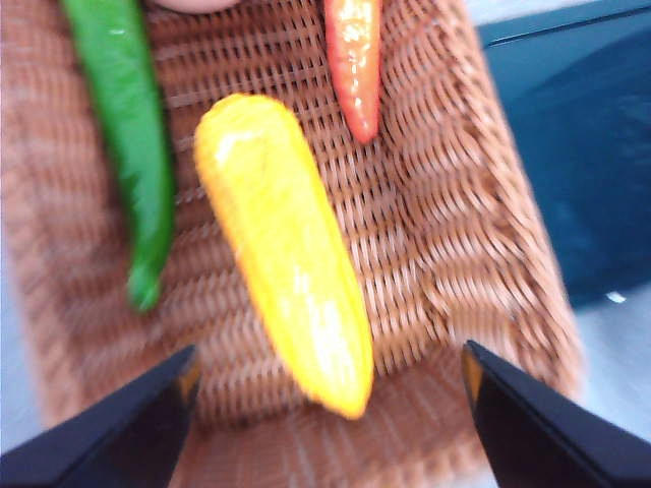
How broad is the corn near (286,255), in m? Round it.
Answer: about 0.05 m
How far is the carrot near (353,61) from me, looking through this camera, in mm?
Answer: about 225 mm
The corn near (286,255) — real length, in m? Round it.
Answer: about 0.15 m
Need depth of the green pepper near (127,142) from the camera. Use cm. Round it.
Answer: about 21 cm
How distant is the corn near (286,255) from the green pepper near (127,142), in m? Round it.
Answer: about 0.09 m
